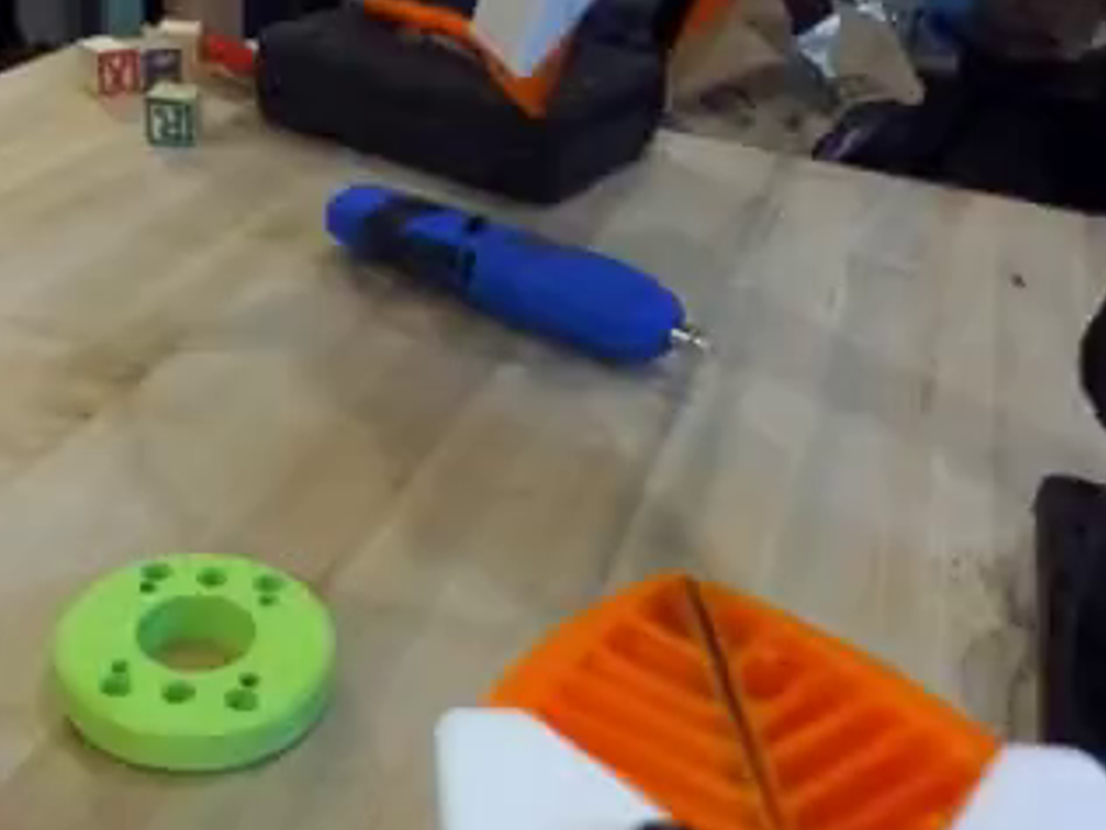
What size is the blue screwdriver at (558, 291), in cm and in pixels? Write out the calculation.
Real size ≈ 21.1 cm
Edges: (326, 209), (703, 342)
Apparent size = √((703 − 326)² + (342 − 209)²) = 400 px
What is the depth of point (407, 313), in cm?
65.2
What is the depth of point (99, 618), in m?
0.408
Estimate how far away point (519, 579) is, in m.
0.477
